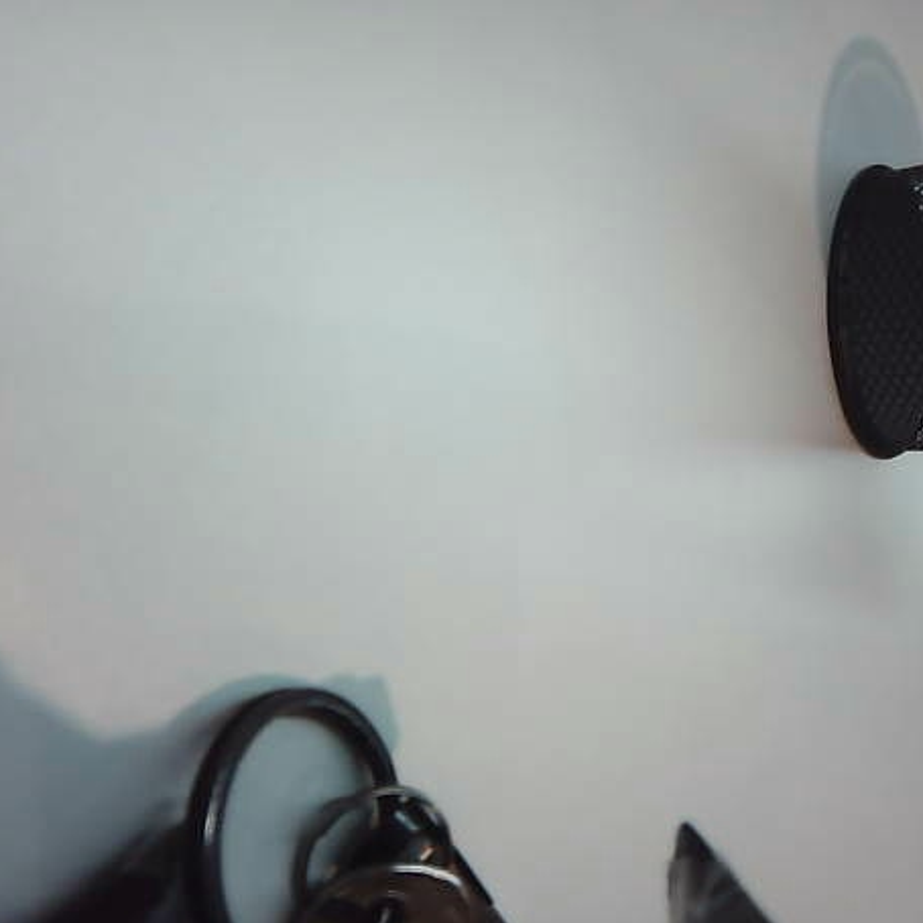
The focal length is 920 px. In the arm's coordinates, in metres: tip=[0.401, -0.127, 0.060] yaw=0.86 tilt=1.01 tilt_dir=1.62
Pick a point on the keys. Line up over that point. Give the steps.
Keys: pixel (358, 895)
Where the gripper would land: (274, 815)
Offset right in the image ≈ 0.010 m
Offset up in the image ≈ -0.010 m
Image right, in the arm's axes = (cos(yaw), sin(yaw)) = (cos(0.86), sin(0.86)) = (0.652, 0.758)
Image up, in the arm's axes = (-sin(yaw), cos(yaw)) = (-0.758, 0.652)
Move = offset right * image right + offset up * image up = 0.010 * (0.652, 0.758) + (-0.010) * (-0.758, 0.652) = (0.014, 0.001) m
Goal = tip + move = (0.401, -0.127) + (0.014, 0.001) = (0.415, -0.126) m
Length of the move = sqrt(0.014^2 + 0.001^2) = 0.014 m
Lined up to begin with (within 0.02 m)? 0.014 < 0.02, so yes
